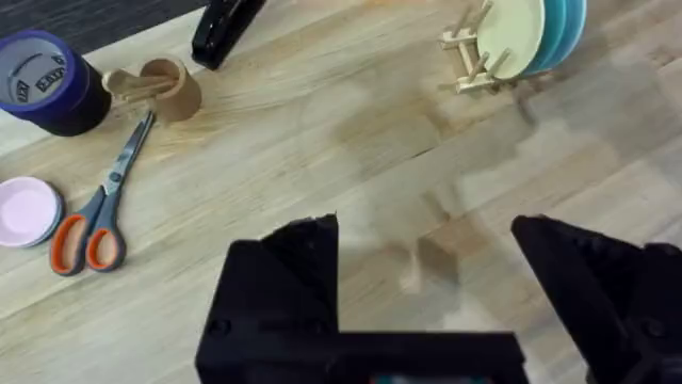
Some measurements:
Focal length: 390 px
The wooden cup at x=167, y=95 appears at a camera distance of 0.430 m.
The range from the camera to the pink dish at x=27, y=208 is 0.441 m.
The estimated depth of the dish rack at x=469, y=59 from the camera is 0.513 m.
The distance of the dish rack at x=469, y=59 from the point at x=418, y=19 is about 0.091 m.
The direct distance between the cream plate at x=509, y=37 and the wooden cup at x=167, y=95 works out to 0.394 m.
